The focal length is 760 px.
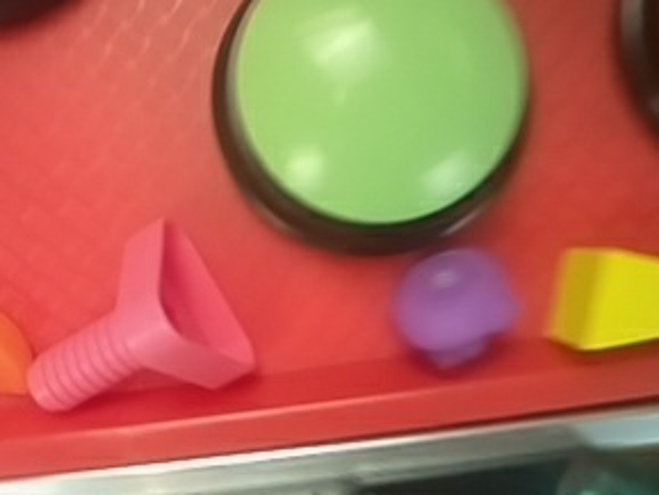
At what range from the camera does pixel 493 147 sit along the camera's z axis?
0.190 meters

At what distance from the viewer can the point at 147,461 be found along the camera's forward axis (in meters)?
0.203

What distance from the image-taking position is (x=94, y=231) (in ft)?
0.708

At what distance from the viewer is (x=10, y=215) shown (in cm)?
21.5

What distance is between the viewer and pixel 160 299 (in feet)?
0.655

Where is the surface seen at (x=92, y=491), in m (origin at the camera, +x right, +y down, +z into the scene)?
(-0.067, 0.069, 0.205)

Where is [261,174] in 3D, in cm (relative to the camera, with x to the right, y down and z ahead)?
(-1.7, -1.9, 19.5)

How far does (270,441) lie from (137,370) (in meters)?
0.041

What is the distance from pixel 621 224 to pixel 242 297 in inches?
4.33

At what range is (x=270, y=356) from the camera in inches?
8.46

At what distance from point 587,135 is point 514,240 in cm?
3.6

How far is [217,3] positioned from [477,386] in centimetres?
13.0

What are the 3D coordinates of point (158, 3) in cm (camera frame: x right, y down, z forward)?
(-4.9, -7.1, 21.9)

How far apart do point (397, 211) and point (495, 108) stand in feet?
0.113

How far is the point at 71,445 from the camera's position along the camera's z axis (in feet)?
0.651

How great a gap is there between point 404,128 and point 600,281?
0.061 meters

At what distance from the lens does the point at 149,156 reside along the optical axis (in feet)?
0.715

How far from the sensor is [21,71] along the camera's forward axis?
0.712 feet
